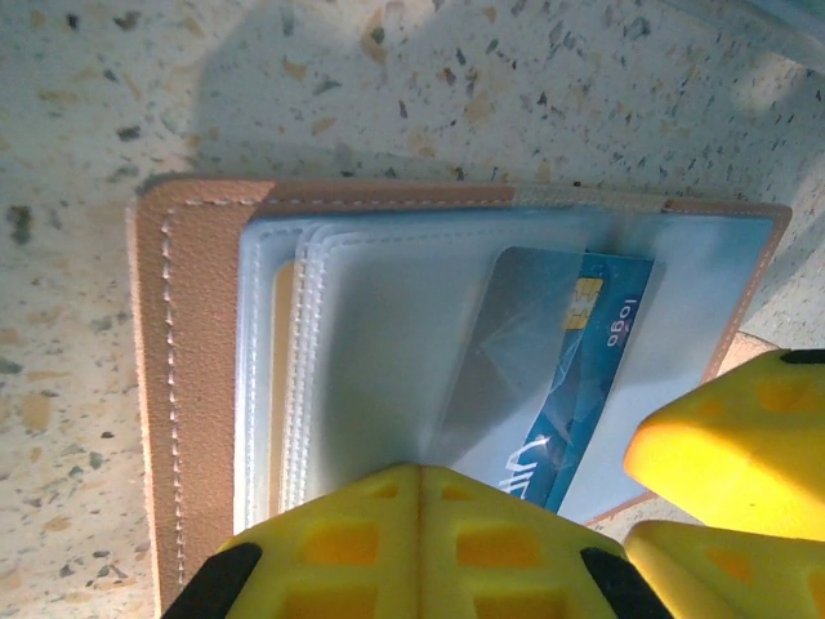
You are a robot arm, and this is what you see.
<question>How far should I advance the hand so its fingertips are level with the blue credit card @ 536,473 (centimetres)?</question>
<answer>About 2.6 centimetres, forward only.</answer>
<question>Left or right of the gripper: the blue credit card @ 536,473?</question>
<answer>Confirmed: right.</answer>
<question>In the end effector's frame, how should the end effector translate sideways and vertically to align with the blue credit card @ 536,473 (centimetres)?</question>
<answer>Move 2.9 centimetres to the right and 2.1 centimetres down.</answer>
